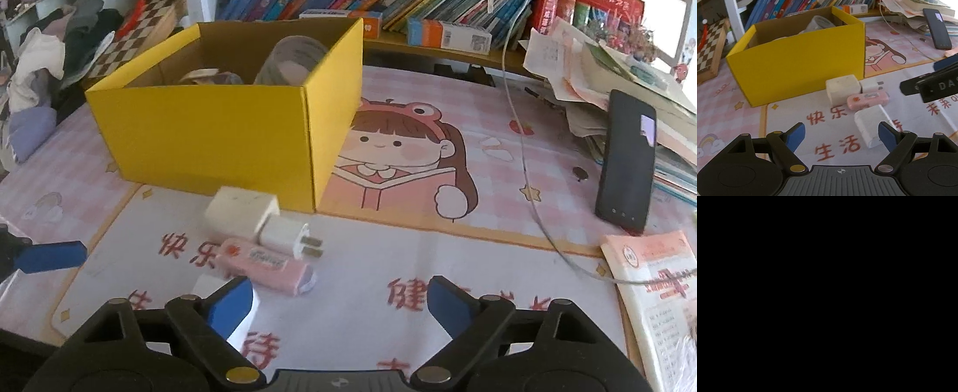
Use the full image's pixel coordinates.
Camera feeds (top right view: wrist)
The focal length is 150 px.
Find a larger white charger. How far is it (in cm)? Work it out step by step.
Pixel: (871, 126)
Endpoints: (860, 132), (890, 117)
Size in the image = √((890 - 860)² + (132 - 117)²) = 34 px
True size ≈ 4.6 cm
Depth = focal length · true size / size in the image = 150 · 4.6 / 34 = 20.3 cm
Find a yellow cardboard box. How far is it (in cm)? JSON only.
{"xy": [801, 68], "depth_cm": 24.2}
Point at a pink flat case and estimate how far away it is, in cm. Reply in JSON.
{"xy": [868, 99], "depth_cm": 23.7}
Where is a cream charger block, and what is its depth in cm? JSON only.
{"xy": [842, 88], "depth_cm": 24.7}
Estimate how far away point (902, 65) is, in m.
0.338
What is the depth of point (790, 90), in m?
0.264
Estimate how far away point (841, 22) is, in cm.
33.2
